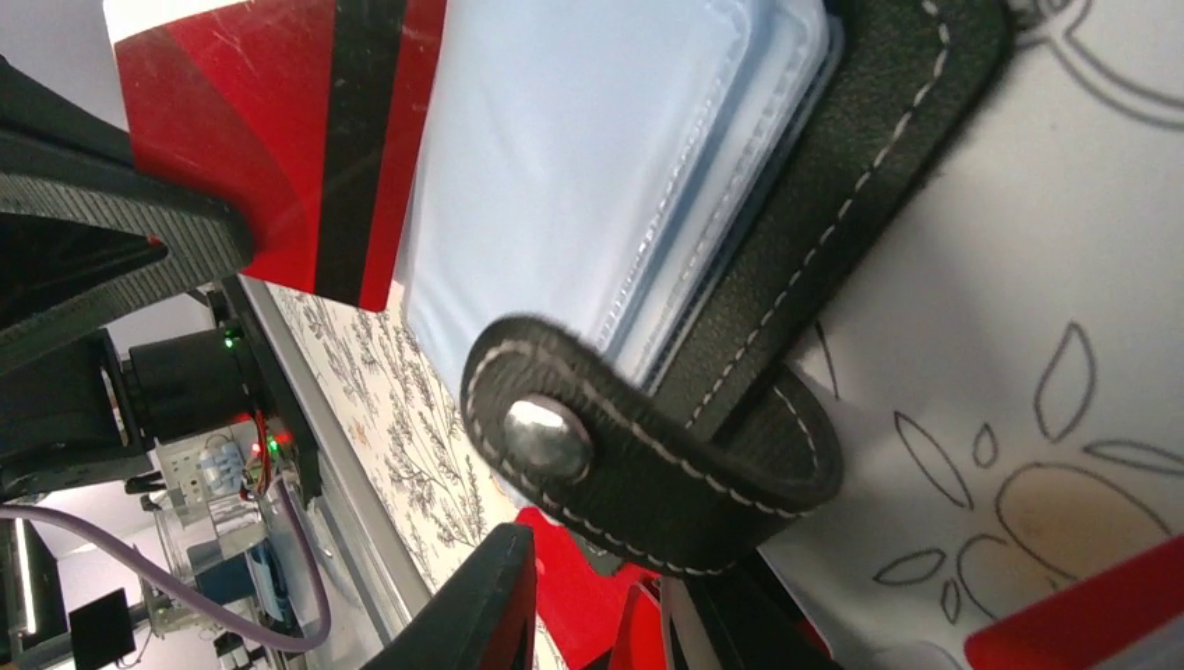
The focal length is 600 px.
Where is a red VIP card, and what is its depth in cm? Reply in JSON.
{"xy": [277, 87], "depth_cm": 11.2}
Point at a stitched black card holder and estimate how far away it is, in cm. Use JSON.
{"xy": [712, 454], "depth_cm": 5.7}
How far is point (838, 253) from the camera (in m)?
0.061
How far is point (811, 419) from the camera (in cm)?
6.9
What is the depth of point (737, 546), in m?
0.062
